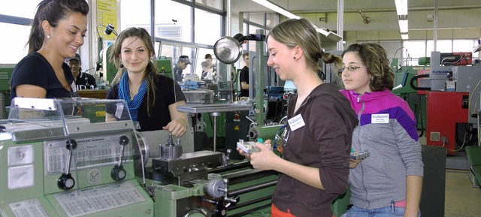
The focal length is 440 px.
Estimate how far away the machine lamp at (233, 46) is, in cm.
252.5
